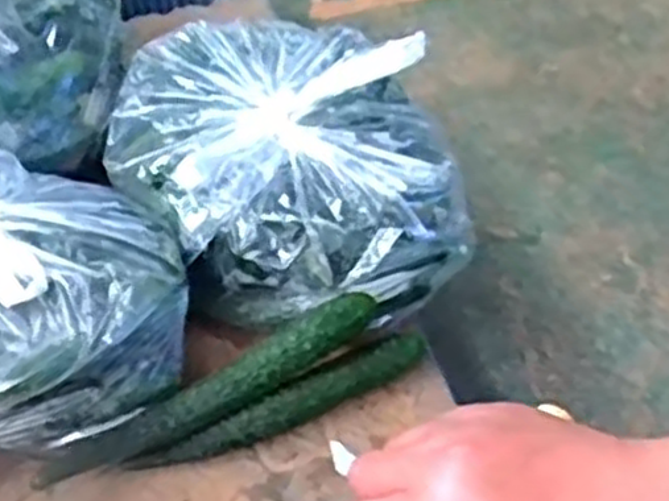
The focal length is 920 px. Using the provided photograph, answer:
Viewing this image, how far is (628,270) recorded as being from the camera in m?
1.081

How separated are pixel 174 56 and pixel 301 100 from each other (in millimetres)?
141

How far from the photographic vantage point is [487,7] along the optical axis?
4.595 ft

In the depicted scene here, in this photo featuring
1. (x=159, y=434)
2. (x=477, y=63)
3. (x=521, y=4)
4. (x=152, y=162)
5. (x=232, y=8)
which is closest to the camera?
(x=159, y=434)

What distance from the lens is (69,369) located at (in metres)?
0.657

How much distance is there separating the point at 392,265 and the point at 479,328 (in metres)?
0.286

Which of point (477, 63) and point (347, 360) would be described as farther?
point (477, 63)

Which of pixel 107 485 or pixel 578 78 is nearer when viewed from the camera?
pixel 107 485

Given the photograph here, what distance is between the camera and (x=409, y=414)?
0.782 m

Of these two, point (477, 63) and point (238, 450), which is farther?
point (477, 63)

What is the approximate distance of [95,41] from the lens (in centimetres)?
86.8

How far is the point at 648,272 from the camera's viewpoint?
1082mm

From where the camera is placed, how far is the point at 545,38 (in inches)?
52.16

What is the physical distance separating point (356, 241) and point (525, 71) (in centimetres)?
63.1

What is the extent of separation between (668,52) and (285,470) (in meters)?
0.925

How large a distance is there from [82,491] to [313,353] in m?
0.215

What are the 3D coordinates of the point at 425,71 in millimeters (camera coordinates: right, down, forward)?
(123, -243, 1262)

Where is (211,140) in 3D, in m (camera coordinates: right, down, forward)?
(-0.105, -0.095, 0.787)

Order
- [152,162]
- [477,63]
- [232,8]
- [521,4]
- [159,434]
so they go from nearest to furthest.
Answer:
[159,434] < [152,162] < [232,8] < [477,63] < [521,4]

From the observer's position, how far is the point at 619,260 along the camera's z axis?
108.7 cm

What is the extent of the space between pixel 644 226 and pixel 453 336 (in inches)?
11.27

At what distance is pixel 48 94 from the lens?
823 millimetres

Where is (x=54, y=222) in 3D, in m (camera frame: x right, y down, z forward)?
(-0.224, -0.023, 0.727)
